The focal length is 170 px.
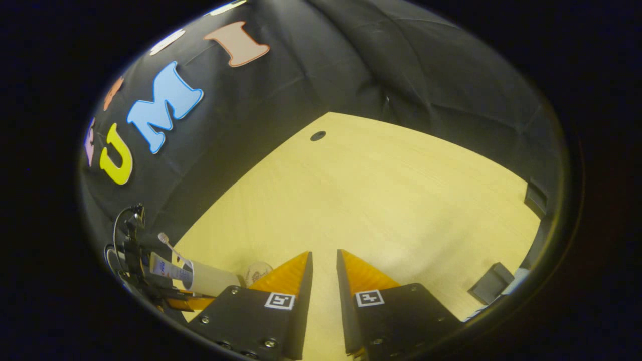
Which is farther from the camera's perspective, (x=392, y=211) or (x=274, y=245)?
(x=274, y=245)

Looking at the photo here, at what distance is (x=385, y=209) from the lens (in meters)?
0.240

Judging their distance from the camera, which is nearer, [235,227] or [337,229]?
[337,229]

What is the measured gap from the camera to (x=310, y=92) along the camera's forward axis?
1.729ft

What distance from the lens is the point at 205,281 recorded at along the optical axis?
0.173 metres

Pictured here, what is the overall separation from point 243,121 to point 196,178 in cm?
32.6

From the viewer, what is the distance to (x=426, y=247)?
0.171 meters

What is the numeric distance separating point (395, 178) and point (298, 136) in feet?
1.497

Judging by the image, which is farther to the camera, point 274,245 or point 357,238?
point 274,245

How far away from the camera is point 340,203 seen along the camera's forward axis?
0.291 m

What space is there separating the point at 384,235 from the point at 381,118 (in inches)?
25.47

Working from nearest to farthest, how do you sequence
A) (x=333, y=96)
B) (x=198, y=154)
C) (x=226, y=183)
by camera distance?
(x=198, y=154) < (x=333, y=96) < (x=226, y=183)

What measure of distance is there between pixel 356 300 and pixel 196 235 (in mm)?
711

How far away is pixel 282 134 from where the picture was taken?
600 mm

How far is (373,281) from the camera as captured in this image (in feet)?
0.305

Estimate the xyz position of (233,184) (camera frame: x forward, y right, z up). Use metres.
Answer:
(0.637, -0.350, 0.057)

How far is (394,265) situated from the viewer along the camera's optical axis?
0.179m

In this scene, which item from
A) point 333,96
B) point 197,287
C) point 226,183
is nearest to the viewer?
point 197,287

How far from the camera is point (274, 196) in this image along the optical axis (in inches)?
15.91

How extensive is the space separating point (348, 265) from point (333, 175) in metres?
0.258

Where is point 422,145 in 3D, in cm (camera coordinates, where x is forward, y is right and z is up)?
(27.2, 21.4, 11.7)

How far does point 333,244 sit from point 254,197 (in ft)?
1.004

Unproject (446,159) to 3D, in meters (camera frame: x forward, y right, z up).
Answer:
(0.223, 0.233, 0.075)
